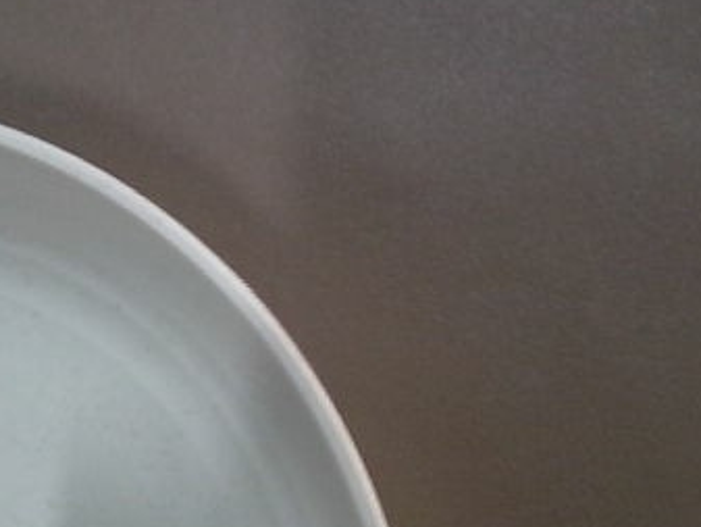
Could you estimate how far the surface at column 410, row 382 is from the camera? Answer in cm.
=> 16.9 centimetres
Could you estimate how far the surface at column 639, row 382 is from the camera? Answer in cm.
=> 16.6 centimetres
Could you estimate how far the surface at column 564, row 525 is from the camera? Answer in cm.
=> 16.5 centimetres
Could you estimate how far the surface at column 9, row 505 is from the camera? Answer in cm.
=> 17.0 centimetres
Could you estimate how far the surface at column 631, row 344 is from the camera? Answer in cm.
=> 16.7 centimetres
